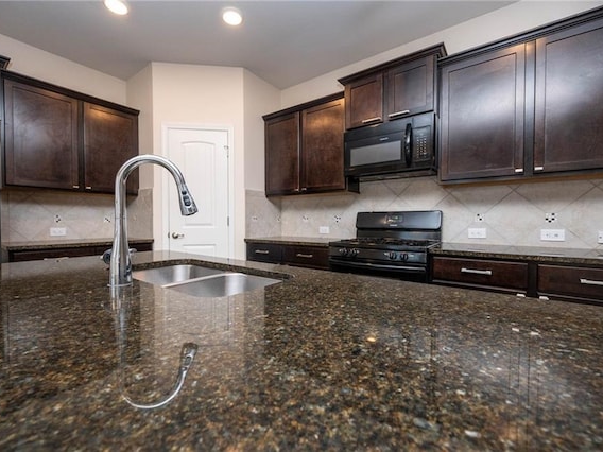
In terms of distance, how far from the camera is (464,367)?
1.41 ft

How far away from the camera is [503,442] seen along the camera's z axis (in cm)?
29

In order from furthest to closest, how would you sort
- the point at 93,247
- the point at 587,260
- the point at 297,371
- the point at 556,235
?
1. the point at 93,247
2. the point at 556,235
3. the point at 587,260
4. the point at 297,371

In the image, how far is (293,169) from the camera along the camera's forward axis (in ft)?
11.0

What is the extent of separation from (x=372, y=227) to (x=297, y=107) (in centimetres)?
152

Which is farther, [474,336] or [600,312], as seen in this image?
[600,312]

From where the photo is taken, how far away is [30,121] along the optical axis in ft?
8.47

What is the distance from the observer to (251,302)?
74 centimetres

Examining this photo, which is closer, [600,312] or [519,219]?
[600,312]

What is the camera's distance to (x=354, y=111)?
2805mm

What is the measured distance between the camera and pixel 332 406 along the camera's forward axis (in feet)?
1.09

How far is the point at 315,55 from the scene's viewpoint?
10.2 ft

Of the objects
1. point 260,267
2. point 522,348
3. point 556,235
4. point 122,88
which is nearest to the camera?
point 522,348

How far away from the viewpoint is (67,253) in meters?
2.56

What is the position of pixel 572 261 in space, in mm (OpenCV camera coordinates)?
(1492, 196, 1713)

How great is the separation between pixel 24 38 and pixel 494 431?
4153 mm

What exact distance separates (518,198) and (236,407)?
2.73 m

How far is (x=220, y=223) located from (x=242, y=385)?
3.07m

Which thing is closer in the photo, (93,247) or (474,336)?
(474,336)

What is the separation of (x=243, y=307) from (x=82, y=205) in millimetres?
3389

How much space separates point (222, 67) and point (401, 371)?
3640mm

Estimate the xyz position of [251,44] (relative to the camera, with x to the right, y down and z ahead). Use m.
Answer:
(-0.49, -1.77, 2.88)

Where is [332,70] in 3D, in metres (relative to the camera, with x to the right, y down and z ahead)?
(0.35, -1.77, 3.42)
